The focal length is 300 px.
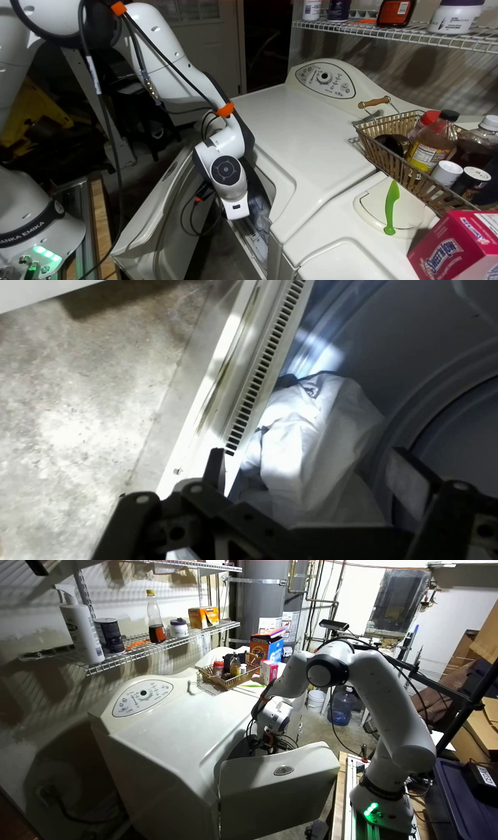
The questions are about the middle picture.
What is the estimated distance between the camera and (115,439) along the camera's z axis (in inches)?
30.63

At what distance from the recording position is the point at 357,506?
568 millimetres

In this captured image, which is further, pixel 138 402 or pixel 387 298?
pixel 138 402

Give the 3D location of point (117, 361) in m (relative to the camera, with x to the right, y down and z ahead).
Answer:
(-0.330, -0.148, 0.762)

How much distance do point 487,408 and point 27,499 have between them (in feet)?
3.518

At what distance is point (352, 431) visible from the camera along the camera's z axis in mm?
523

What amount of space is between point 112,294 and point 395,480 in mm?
796

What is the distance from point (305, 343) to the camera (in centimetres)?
60.2

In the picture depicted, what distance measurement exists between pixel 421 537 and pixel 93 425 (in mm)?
805

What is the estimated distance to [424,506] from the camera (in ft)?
0.416

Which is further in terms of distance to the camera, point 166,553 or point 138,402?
point 138,402

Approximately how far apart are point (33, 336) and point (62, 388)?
0.128 meters

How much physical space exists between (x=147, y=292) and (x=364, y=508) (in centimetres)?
71.5

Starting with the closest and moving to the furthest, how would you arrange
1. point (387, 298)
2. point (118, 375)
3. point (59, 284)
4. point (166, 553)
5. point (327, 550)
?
point (327, 550) → point (166, 553) → point (59, 284) → point (387, 298) → point (118, 375)

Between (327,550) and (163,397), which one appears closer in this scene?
(327,550)

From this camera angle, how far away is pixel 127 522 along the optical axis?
0.096 meters

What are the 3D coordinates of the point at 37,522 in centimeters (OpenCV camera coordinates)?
(-51.3, 24.8, 73.6)

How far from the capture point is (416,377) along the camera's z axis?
2.261 feet

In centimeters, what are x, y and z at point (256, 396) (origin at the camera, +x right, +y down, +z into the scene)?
(1.1, -3.3, 42.6)

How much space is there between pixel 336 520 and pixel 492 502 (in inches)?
17.33

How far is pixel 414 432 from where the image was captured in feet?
2.424

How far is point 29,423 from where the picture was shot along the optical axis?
709 millimetres

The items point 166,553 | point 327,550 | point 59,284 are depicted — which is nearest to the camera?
point 327,550
